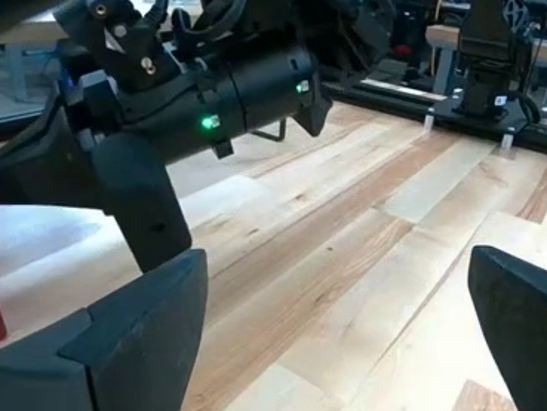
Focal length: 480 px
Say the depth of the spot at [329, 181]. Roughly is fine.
48 centimeters
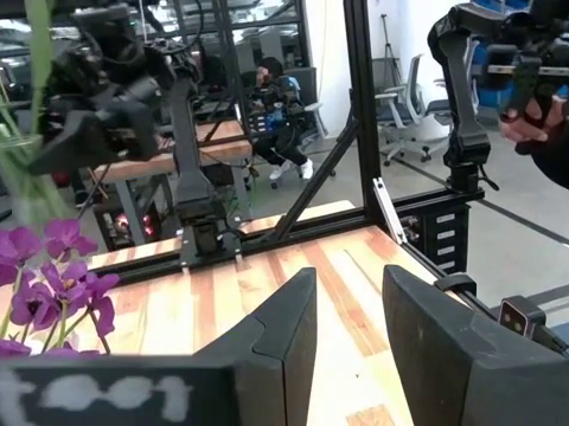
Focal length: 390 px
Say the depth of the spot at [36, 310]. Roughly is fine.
22 centimeters
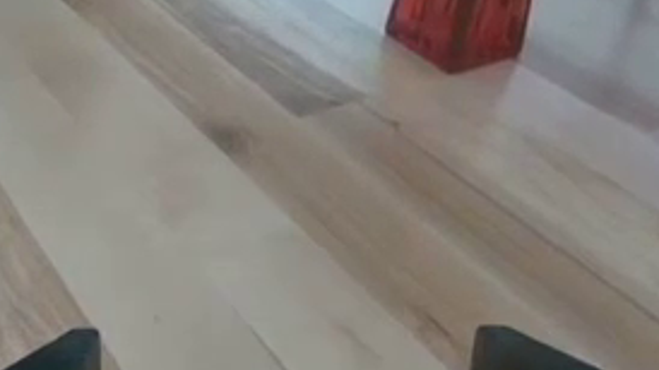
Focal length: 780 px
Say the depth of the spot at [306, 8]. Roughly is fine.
44 centimeters
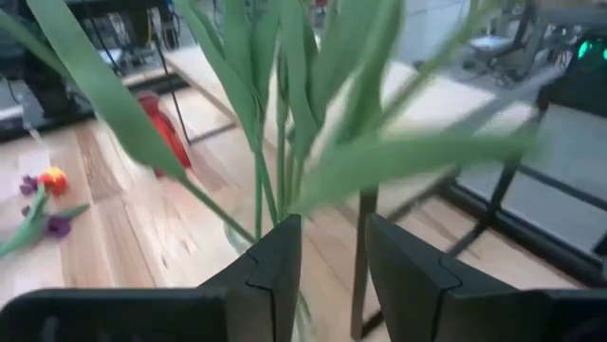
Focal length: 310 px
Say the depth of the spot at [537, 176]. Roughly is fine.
160 centimeters
